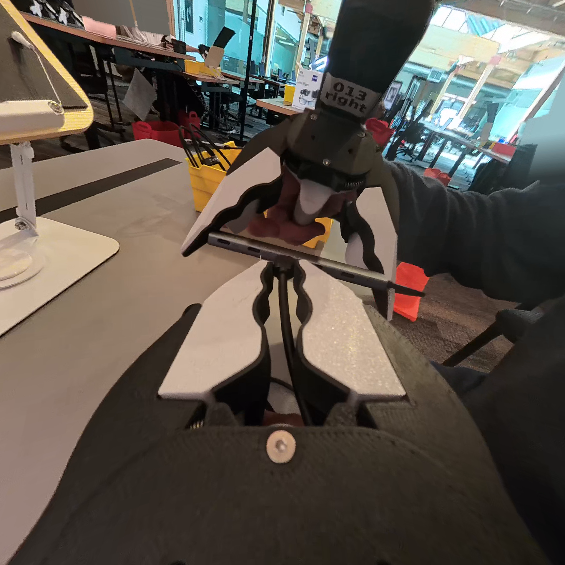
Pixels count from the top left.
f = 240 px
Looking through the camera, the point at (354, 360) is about 2.8 in away.
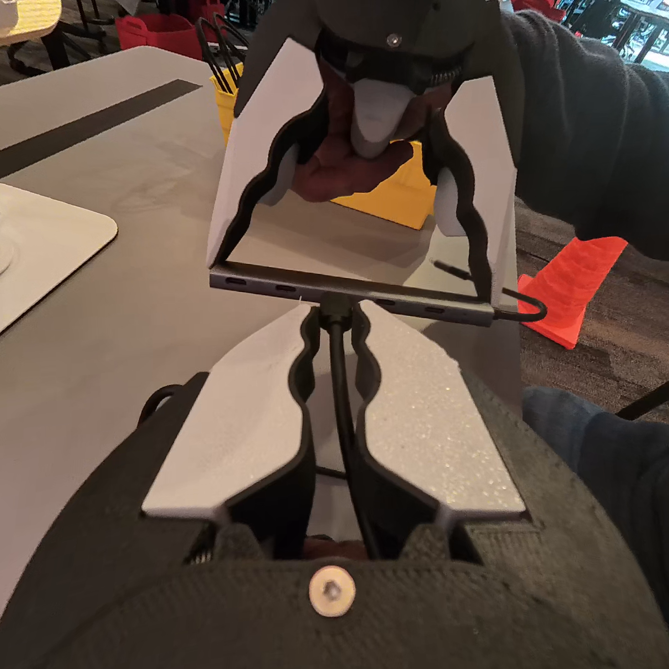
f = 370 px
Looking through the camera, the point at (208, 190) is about 17.6 in away.
